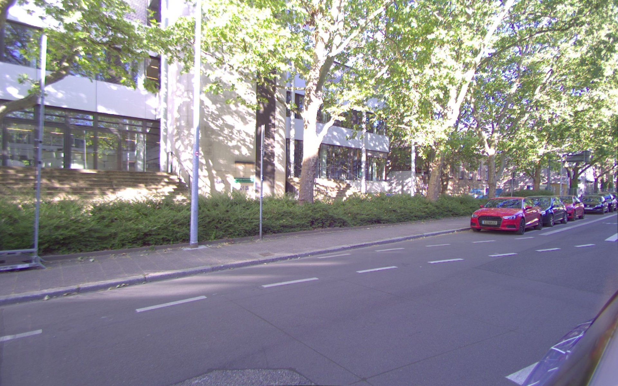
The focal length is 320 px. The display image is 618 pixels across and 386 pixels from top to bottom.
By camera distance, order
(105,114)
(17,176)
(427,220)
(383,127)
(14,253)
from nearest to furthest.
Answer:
(14,253) → (17,176) → (427,220) → (105,114) → (383,127)

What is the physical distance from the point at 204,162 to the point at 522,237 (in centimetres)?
1416

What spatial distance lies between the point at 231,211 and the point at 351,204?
5584mm

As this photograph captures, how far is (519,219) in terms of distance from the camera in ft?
39.1

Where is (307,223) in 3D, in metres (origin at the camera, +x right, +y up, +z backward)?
(0.08, -1.09, -10.62)

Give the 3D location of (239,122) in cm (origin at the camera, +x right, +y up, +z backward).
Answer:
(-365, 362, -1785)

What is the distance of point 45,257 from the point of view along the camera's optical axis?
6247 millimetres

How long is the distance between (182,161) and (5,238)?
10.8 metres

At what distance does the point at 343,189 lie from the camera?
22036mm

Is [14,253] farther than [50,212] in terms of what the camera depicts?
No

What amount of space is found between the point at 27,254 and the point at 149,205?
3.37 meters

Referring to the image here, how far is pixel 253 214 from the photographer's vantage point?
981 cm

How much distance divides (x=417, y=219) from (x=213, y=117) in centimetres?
1144

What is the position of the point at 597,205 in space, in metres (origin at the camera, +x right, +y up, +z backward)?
(22.53, -1.17, -24.62)

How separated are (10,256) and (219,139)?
12163 mm

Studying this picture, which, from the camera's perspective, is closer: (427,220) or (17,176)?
(17,176)

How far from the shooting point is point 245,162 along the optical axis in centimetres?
1810

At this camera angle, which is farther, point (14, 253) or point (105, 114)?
point (105, 114)

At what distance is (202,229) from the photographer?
8.64m

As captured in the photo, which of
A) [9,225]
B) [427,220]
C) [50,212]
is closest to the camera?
[9,225]

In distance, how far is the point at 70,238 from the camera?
21.7 ft

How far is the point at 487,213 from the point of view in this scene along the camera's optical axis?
12.4 metres

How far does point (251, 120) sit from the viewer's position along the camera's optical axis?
722 inches
